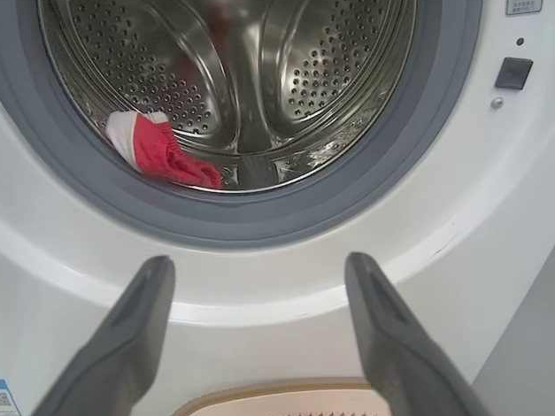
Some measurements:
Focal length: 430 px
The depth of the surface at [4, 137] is 0.304 m.
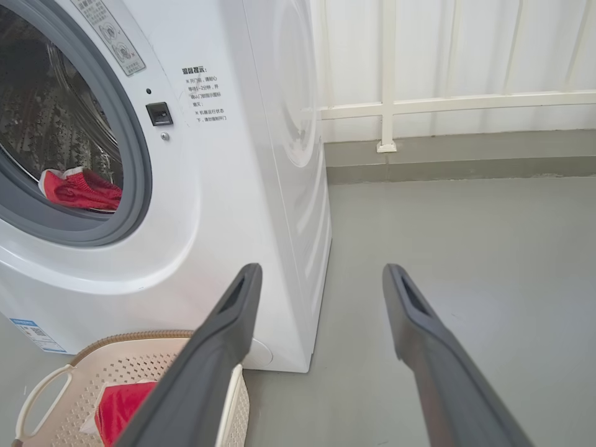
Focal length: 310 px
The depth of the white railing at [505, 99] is 1.040 m.
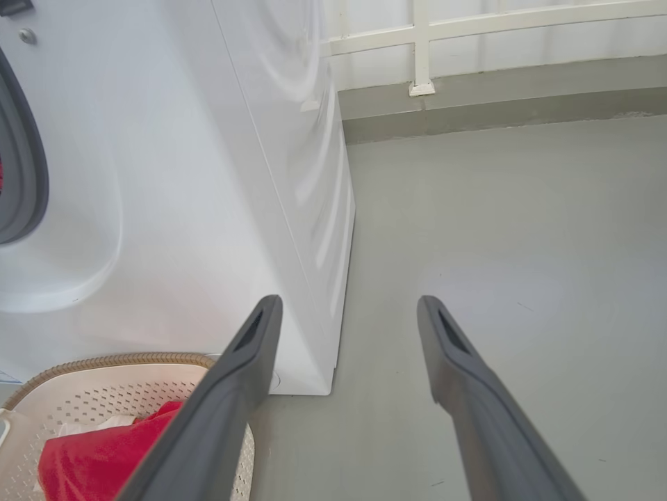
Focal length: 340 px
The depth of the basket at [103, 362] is 0.393 m.
